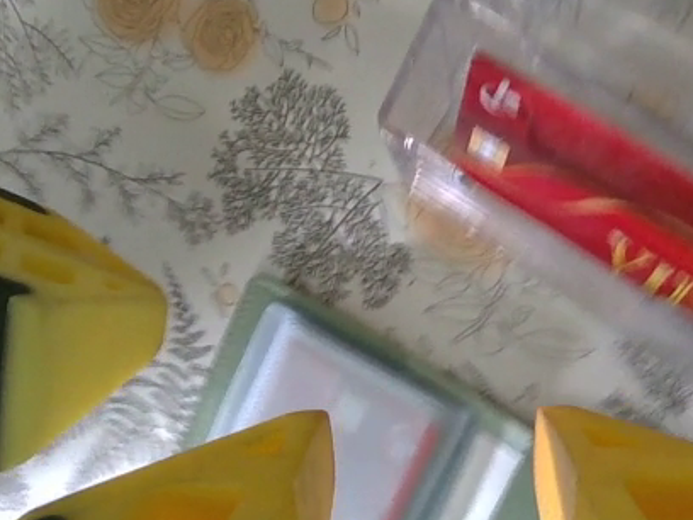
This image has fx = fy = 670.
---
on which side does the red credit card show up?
Right.
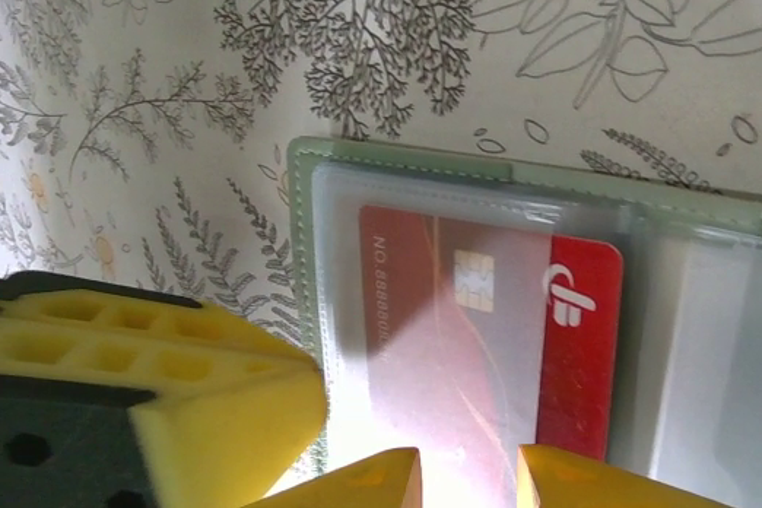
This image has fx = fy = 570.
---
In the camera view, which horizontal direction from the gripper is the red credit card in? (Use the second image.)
Right.
